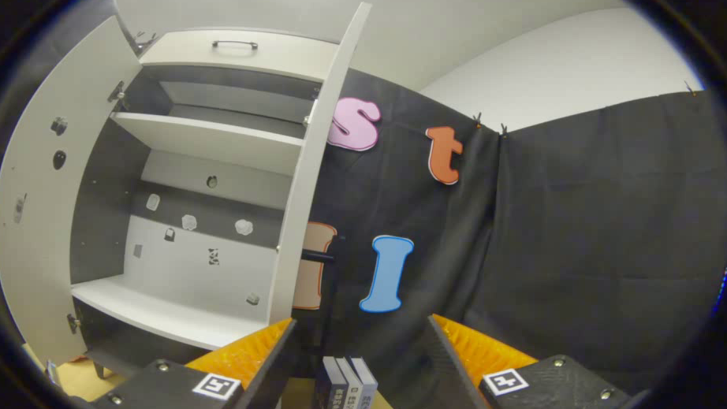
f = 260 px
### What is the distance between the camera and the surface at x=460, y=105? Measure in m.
1.283 m

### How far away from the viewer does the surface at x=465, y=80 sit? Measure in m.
1.280 m

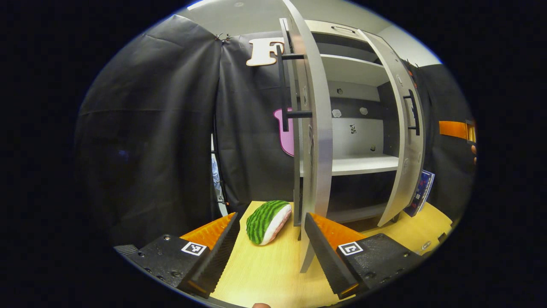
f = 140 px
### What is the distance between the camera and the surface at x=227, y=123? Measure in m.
0.628 m

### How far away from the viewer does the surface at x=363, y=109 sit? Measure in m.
0.539 m

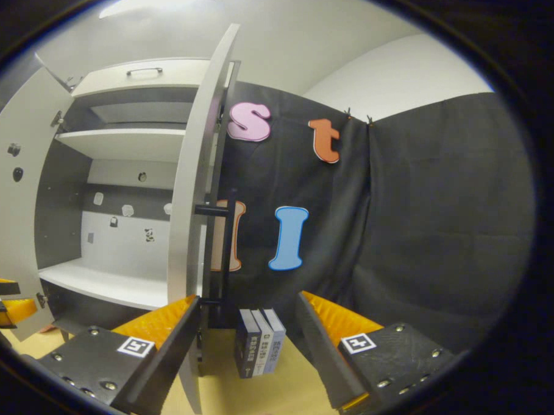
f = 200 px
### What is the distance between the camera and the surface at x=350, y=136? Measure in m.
0.885 m

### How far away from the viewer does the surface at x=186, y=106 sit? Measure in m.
0.469 m

